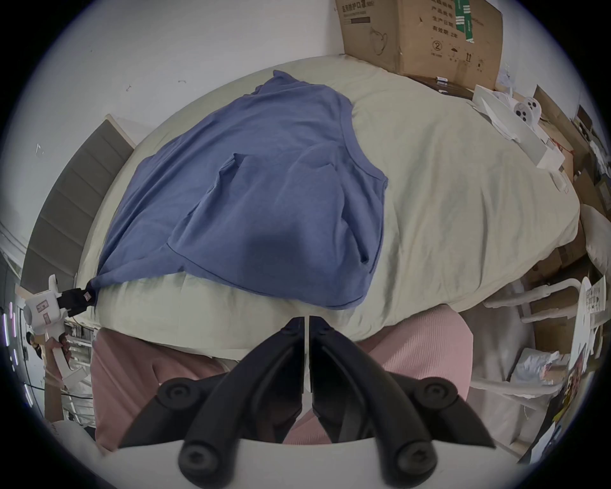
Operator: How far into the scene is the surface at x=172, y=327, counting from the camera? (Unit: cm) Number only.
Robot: 16.4
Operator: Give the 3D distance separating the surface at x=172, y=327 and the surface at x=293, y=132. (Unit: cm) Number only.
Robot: 32.3
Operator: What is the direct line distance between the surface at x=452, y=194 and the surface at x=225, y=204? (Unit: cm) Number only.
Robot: 26.4
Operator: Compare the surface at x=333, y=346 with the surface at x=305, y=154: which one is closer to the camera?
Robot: surface at x=333, y=346
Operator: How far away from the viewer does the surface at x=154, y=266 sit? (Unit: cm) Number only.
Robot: 19.0
